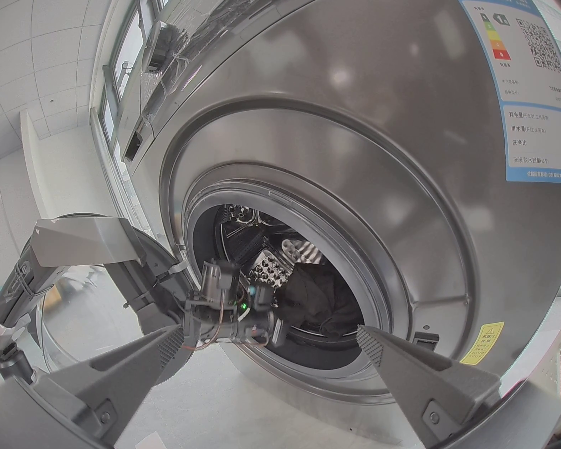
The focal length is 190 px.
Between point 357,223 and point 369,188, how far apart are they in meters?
0.026

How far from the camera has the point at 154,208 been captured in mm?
307

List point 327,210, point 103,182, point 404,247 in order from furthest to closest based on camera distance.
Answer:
point 103,182 → point 327,210 → point 404,247

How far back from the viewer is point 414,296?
113mm

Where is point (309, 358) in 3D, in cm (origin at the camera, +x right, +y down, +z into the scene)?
(5.4, 22.7, 27.0)

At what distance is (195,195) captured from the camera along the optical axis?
213 millimetres

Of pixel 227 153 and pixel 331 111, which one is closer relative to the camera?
pixel 331 111

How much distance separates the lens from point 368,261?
12.6 centimetres

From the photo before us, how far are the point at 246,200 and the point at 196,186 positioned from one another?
0.293 ft

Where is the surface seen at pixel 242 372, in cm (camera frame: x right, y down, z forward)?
(-11.8, 49.0, 49.9)

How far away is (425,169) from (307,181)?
0.240ft

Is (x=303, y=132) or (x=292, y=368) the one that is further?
(x=292, y=368)

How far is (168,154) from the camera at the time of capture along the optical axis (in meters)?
0.203

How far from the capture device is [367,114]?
0.085 m

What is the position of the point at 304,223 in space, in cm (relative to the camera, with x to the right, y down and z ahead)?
(1.8, -0.1, 13.8)

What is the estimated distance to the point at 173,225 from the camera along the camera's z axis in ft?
0.979

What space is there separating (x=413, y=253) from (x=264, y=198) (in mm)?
115

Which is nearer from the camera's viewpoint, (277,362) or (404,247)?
(404,247)

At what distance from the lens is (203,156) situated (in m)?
0.177

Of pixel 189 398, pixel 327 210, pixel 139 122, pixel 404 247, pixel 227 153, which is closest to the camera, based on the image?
pixel 404 247

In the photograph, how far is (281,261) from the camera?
593 mm

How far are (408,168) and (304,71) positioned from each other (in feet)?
0.254

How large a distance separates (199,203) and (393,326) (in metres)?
0.238
